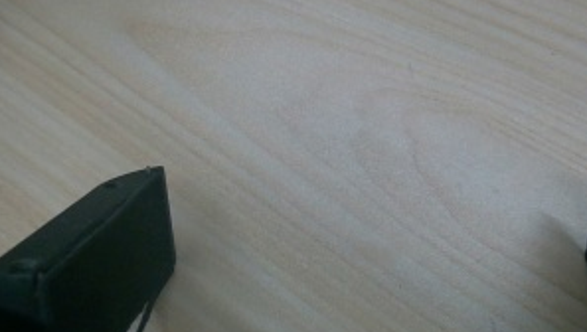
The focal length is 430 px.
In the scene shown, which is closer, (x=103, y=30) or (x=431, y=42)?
(x=431, y=42)

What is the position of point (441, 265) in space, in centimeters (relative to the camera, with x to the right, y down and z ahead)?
(4.2, 2.8, 11.9)

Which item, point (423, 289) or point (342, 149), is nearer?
point (423, 289)

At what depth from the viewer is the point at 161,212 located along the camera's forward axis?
9.0cm

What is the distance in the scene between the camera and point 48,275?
0.06 meters

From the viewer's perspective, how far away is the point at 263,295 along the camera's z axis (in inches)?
4.83

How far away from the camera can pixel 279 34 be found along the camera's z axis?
0.533 feet

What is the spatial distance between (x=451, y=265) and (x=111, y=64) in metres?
0.14

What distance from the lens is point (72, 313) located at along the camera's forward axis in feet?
0.22

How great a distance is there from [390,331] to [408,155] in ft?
0.17

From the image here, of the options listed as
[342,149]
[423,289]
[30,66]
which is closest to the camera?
[423,289]

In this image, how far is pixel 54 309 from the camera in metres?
0.06

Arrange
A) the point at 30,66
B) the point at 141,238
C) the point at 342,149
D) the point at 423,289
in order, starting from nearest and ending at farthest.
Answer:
the point at 141,238 → the point at 423,289 → the point at 342,149 → the point at 30,66

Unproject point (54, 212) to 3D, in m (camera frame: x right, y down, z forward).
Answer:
(-0.075, 0.015, 0.145)

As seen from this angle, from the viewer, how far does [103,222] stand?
7.3 centimetres

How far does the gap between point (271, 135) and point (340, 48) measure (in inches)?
1.68

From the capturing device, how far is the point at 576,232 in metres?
0.12

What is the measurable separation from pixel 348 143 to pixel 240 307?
0.06m

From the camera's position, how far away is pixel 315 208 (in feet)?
0.43

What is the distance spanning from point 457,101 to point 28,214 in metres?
0.14

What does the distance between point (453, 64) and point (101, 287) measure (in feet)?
0.42

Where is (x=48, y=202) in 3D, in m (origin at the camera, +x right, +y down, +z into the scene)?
(-0.077, 0.012, 0.146)

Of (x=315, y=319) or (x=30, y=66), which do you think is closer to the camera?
(x=315, y=319)
